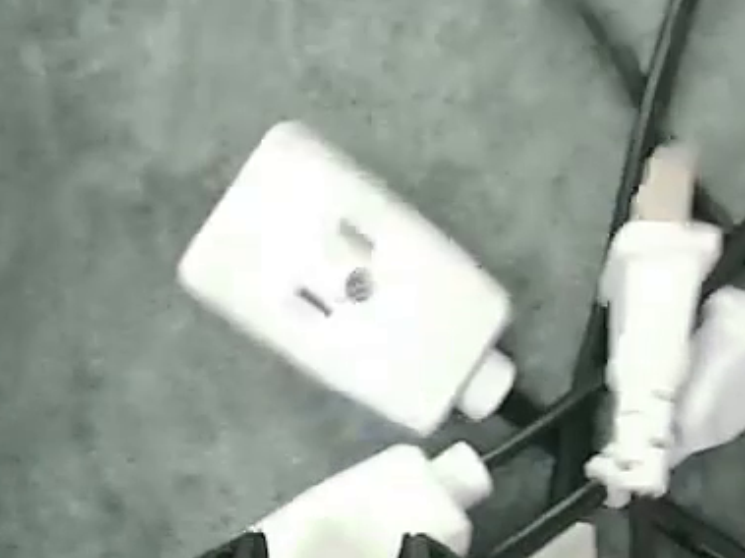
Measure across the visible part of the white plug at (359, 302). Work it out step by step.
Actual size: about 3.1 cm
Opposite edges: (311, 373), (419, 216)
Size in the image = sqrt((419 - 311)^2 + (373 - 216)^2) = 191 px
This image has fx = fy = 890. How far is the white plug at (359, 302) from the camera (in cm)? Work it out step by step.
Distance from the camera = focal length * actual size / size in the image = 890 * 3.1 / 191 = 14.4 cm
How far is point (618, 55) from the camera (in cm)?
16.5
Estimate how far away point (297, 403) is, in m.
0.169
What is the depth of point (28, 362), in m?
0.172
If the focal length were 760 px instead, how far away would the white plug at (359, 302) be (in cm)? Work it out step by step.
Distance from the camera = focal length * actual size / size in the image = 760 * 3.1 / 191 = 12.3 cm
